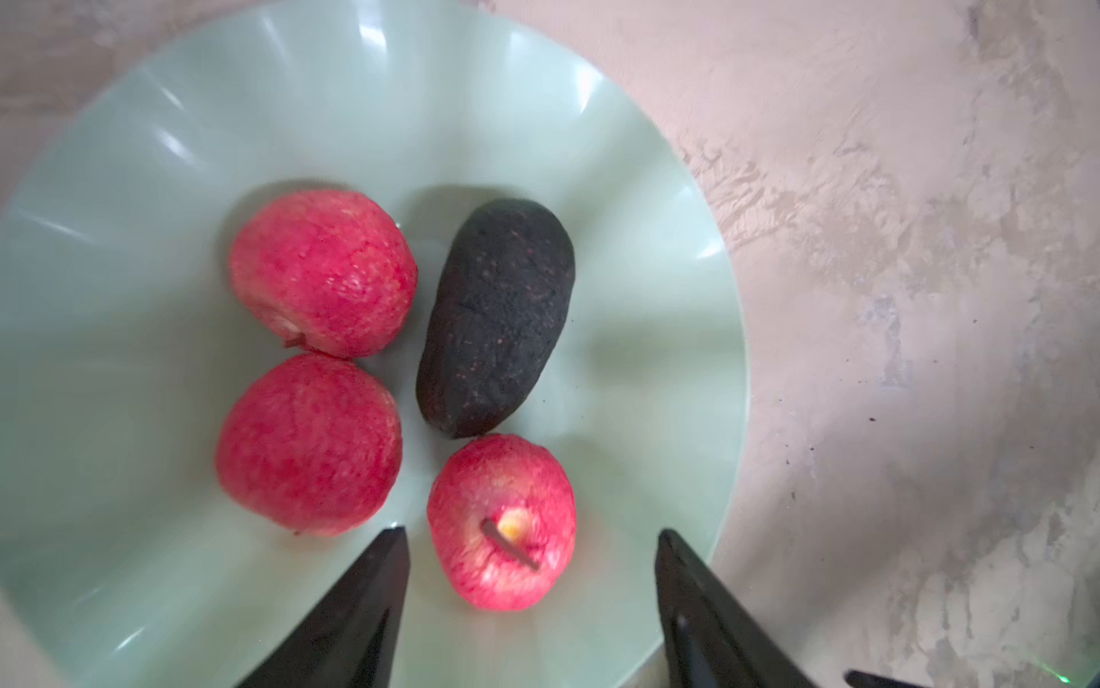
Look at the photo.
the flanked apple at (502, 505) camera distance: 13.1 cm
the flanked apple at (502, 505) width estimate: 5.4 cm
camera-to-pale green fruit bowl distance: 13.9 cm
